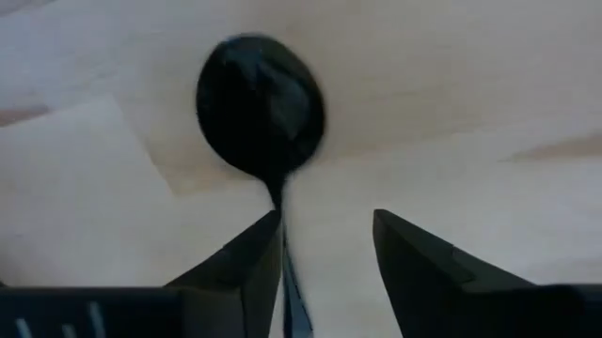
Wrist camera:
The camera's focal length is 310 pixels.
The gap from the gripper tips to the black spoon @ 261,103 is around 49 mm.
